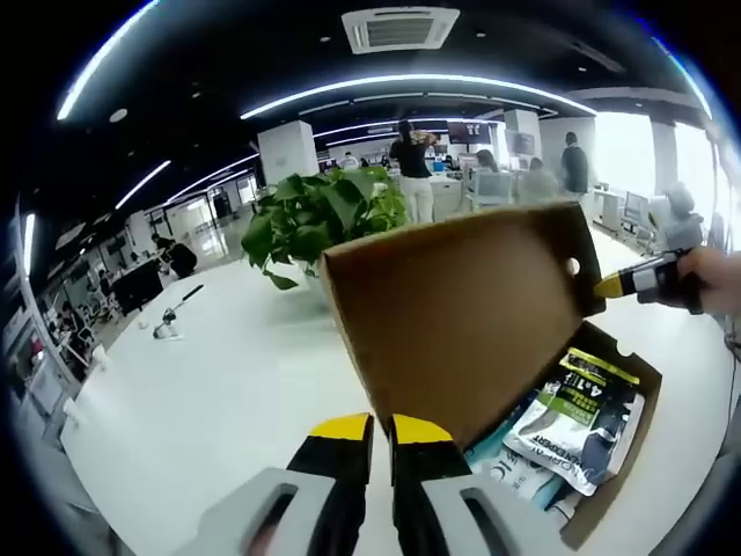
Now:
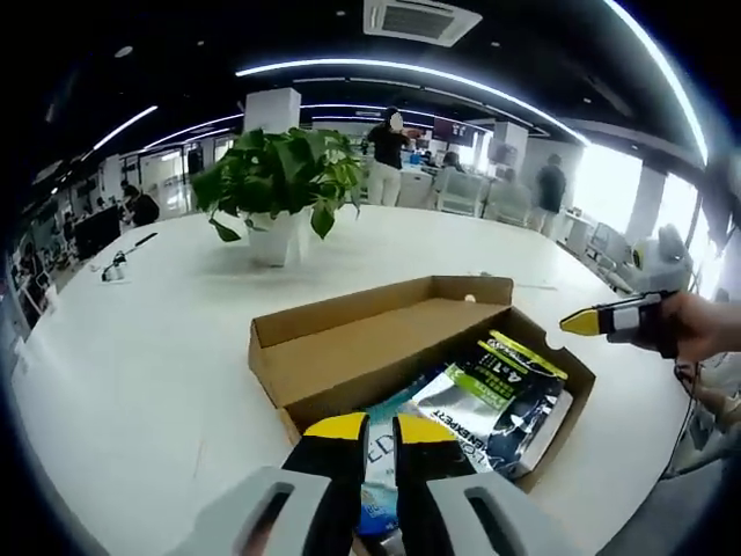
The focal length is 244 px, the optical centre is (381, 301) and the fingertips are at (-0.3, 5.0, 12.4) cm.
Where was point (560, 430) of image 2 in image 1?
[637, 432]
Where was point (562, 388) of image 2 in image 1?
[635, 393]
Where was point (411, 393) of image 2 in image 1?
[511, 423]
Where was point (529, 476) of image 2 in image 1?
[615, 480]
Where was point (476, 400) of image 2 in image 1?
[568, 419]
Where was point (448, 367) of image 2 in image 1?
[539, 393]
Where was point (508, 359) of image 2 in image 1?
[589, 374]
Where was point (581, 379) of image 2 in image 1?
[650, 380]
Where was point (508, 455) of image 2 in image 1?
[598, 465]
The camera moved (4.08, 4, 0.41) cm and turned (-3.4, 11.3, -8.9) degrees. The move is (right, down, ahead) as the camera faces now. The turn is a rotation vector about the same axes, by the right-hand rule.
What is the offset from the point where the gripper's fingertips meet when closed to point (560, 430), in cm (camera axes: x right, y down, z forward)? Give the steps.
In image 1: (637, 432)
Lens distortion: too large to triangulate
Depth by eye ~ 16.9 cm
Right of the camera ~ 17.9 cm
Down from the camera ~ 12.9 cm
Offset = (right, down, depth) - fingertips = (17.9, 12.9, 16.9) - (-0.3, 5.0, 12.4) = (18.2, 7.9, 4.5) cm
Between the fingers? no
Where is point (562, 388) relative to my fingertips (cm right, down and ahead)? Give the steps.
In image 1: (635, 393)
Lens distortion: too large to triangulate
Depth by eye ~ 19.7 cm
Right of the camera ~ 19.4 cm
Down from the camera ~ 9.4 cm
Offset = (right, down, depth) - fingertips = (19.4, 9.4, 19.7) - (-0.3, 5.0, 12.4) = (19.7, 4.4, 7.3) cm
Between the fingers? no
